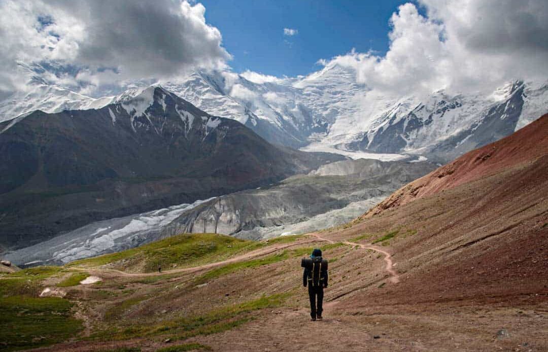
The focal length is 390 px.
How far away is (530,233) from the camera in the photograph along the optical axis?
22.3m

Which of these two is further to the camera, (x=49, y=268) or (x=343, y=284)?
(x=49, y=268)

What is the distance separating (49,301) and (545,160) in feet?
175

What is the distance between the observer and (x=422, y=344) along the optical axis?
13664mm

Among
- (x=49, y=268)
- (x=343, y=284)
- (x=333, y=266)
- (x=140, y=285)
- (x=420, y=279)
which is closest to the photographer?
(x=420, y=279)

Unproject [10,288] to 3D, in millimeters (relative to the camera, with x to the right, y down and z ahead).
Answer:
(-33347, 14282, 49531)

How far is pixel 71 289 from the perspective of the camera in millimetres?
51156

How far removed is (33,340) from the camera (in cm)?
2575

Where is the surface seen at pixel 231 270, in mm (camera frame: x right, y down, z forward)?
(-5222, 11464, 47688)

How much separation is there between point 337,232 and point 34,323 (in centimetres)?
4120

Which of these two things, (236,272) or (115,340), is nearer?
(115,340)

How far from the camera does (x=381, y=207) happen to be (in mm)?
77500

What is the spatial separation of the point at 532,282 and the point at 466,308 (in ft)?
11.4

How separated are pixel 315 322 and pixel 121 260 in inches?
2742

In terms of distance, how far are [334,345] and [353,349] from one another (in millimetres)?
962

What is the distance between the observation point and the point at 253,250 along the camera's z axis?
6344cm

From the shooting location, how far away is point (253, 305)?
2766cm

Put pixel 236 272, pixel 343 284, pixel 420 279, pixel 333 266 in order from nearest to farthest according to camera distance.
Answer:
1. pixel 420 279
2. pixel 343 284
3. pixel 333 266
4. pixel 236 272

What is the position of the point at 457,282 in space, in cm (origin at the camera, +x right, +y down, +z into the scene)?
(965, 560, 2053)

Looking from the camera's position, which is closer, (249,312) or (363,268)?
(249,312)

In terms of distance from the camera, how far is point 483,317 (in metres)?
15.8

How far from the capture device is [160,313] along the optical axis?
1474 inches

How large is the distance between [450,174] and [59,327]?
2427 inches
